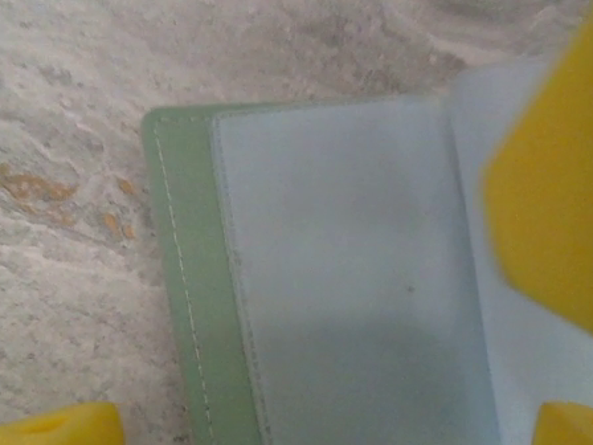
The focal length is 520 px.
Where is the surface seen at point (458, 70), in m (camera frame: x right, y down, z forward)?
(0.045, -0.042, 0.144)

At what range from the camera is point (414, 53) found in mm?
144

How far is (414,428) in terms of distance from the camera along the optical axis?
116 mm

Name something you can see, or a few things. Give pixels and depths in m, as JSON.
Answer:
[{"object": "card holder", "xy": [340, 315], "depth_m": 0.122}, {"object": "marble worktop", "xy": [24, 183], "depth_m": 0.117}]

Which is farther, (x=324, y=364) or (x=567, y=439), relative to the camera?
(x=324, y=364)

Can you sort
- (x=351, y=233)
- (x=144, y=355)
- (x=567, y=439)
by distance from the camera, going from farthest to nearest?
(x=351, y=233)
(x=144, y=355)
(x=567, y=439)

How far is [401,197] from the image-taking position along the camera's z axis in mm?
134

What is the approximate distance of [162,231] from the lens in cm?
11.7

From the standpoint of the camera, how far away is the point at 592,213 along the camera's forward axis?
0.144ft

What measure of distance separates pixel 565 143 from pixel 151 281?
0.296ft

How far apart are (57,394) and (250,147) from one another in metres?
0.069

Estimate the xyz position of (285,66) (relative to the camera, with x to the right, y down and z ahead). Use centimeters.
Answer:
(-0.3, -4.0, 13.6)

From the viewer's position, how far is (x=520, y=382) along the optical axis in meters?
0.118

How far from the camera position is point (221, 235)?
0.122 metres

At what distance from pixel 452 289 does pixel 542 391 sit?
3.1 cm

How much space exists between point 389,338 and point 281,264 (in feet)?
0.102

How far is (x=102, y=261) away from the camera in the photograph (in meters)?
0.114

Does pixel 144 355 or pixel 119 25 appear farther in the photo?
pixel 119 25
